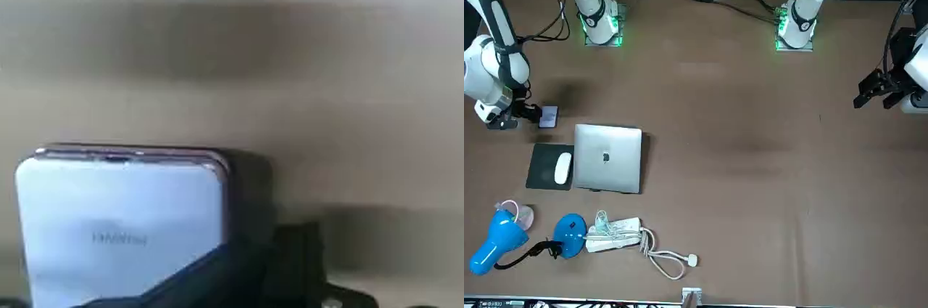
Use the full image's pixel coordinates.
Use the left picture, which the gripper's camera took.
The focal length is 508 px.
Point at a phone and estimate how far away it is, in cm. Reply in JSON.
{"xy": [121, 223], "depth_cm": 17.3}
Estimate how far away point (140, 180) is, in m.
0.169
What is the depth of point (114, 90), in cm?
17.8
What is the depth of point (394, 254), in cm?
19.0
